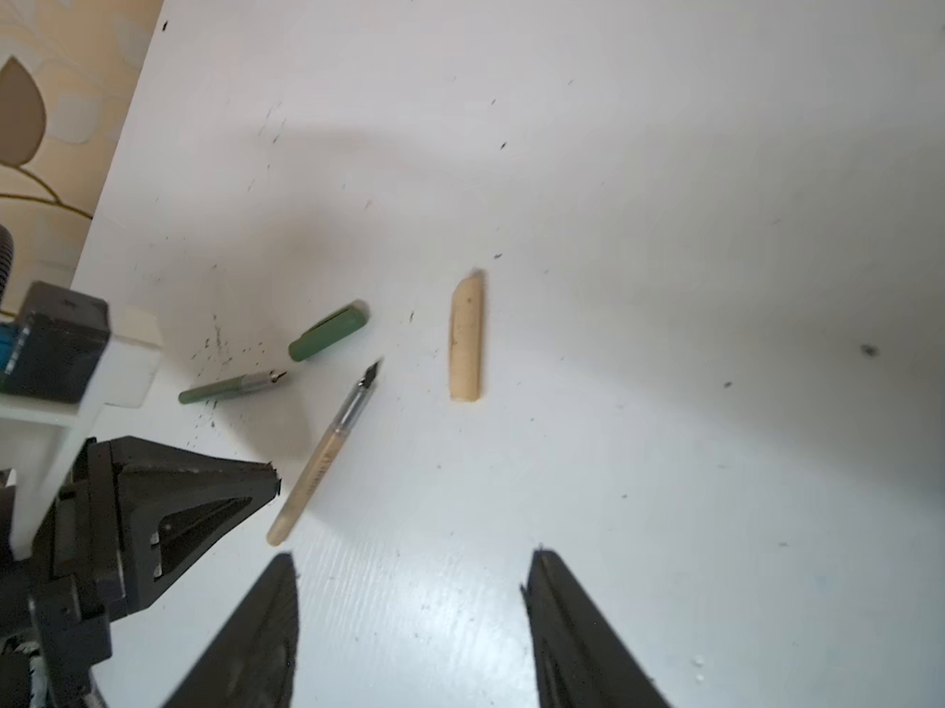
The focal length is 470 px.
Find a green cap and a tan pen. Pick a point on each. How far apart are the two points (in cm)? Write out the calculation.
Green cap: pixel (347, 320), depth ≈ 28.1 cm
Tan pen: pixel (352, 408), depth ≈ 27.8 cm
Difference in the image plane ≈ 4.9 cm
Depth difference = 28.1 - 27.8 = 0.3 cm
Distance = sqrt(difference in the image plane^2 + depth difference^2) = sqrt(4.9^2 + 0.3^2) = 4.9 cm
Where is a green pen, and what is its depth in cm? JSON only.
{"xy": [258, 382], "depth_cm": 31.9}
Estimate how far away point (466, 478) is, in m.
0.228
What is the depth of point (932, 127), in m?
0.158
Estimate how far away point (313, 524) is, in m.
0.278
